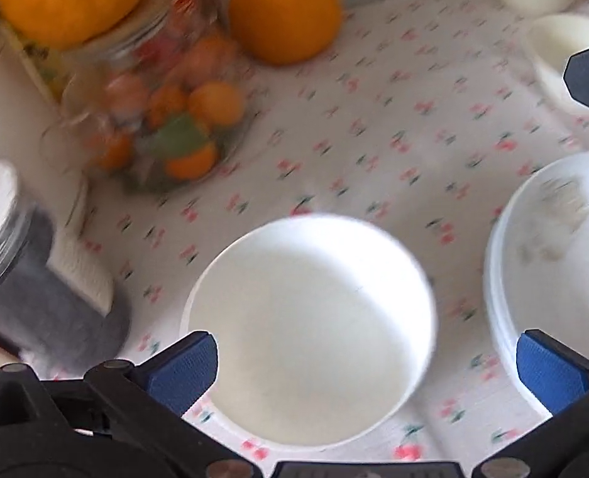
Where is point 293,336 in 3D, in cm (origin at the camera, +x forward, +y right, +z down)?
(23.9, -0.1, 5.0)

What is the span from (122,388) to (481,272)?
0.218 meters

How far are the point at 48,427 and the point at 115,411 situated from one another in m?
0.015

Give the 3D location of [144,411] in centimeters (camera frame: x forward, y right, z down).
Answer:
(8.0, -2.9, 3.2)

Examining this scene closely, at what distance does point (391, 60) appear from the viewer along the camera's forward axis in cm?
37.5

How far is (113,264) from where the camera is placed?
1.005ft

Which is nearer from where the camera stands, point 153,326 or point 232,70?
point 153,326

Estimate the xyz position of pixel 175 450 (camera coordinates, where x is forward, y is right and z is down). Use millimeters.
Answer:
(69, -20, 34)

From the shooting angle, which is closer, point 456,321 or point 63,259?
point 63,259

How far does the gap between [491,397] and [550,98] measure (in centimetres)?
24.7

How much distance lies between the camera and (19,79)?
25.2 centimetres

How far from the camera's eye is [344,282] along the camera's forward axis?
23.8 cm

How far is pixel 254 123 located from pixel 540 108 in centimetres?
22.3

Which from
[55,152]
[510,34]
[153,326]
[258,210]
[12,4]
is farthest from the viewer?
[510,34]

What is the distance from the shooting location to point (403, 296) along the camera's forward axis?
215mm

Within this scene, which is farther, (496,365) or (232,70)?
(232,70)

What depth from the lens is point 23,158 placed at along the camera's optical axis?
24.4 centimetres

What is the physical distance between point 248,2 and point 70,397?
13.56 inches

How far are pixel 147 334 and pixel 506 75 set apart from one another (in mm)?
337

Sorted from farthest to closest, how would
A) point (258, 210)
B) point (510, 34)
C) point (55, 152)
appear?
point (510, 34) → point (258, 210) → point (55, 152)

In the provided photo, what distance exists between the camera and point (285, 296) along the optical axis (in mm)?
241

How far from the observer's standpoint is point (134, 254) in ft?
1.006

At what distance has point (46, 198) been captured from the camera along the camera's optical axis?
0.868 feet
